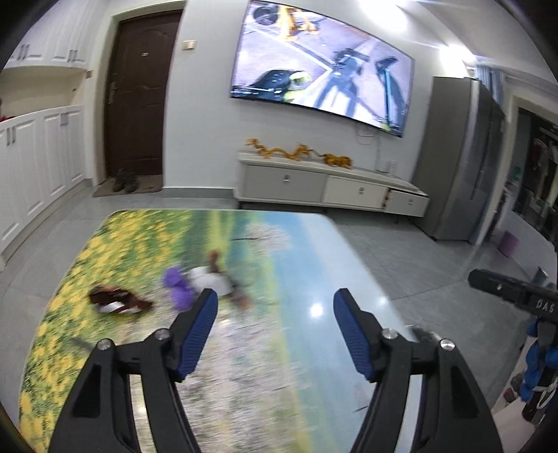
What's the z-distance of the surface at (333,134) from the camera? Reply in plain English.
From where the picture was taken, the surface at (333,134) is about 1.585 meters away.
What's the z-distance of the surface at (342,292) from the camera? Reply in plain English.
From where the picture was taken, the surface at (342,292) is about 0.103 meters away.
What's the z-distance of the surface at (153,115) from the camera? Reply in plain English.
From where the picture was taken, the surface at (153,115) is about 1.677 meters away.
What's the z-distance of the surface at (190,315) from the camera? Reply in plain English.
From where the picture was taken, the surface at (190,315) is about 0.085 meters away.
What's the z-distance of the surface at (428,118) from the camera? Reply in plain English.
From where the picture was taken, the surface at (428,118) is about 1.591 meters away.
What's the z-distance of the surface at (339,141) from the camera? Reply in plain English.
From where the picture was taken, the surface at (339,141) is about 1.628 meters away.
